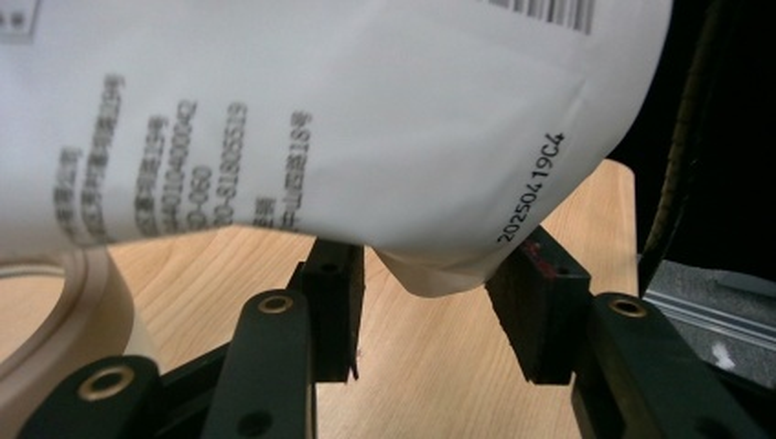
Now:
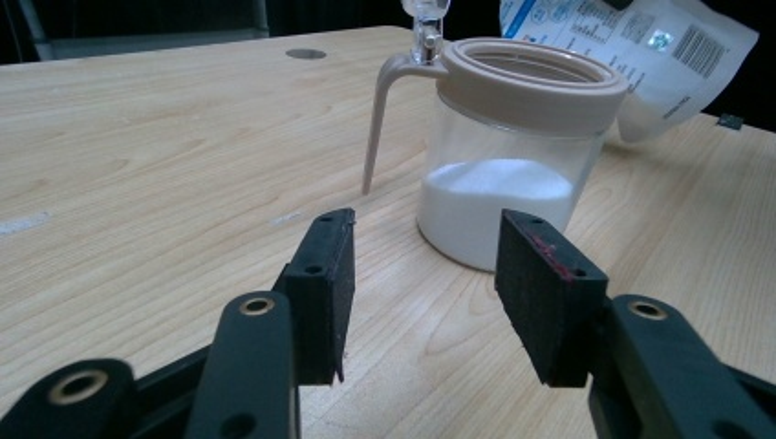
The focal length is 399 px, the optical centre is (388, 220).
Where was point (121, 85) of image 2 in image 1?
out of view
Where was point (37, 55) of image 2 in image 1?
out of view
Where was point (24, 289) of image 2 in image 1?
out of view
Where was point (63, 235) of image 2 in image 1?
out of view
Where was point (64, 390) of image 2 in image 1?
on the gripper
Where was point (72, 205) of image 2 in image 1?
out of view
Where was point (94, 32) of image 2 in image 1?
out of view
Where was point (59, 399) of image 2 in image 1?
on the gripper
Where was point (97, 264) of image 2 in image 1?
out of view
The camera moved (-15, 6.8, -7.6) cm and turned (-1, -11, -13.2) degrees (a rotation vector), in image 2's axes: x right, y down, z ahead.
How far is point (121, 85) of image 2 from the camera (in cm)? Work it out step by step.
Same point in image 1: out of view, so can't triangulate
Depth by eye ≈ 34.7 cm
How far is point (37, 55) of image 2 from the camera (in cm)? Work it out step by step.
Same point in image 1: out of view, so can't triangulate
Depth by eye ≈ 122.2 cm
